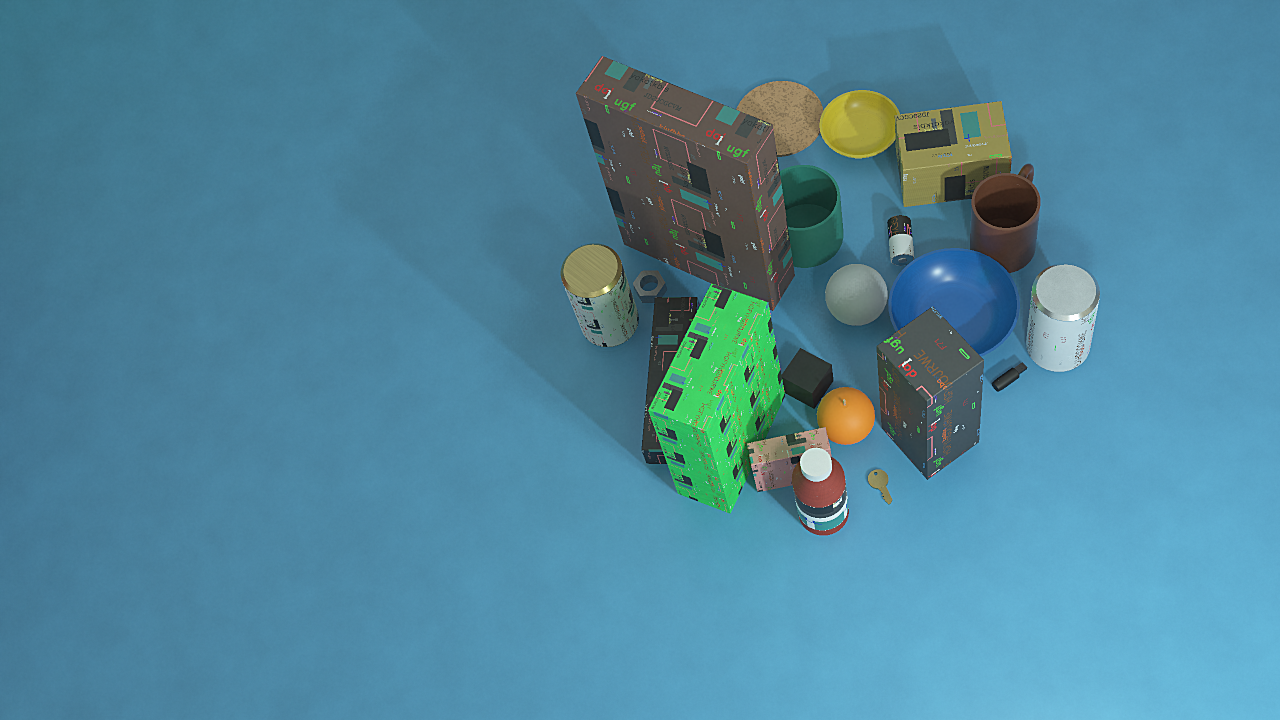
[INFO] camera-to-mug located at column 810, row 210 distance: 1.87 m
[INFO] the battery located at column 900, row 240 depth estimate: 1.81 m
[INFO] distance camera to the box located at column 950, row 151: 1.79 m
[INFO] the bottle located at column 820, row 492 depth estimate: 1.61 m
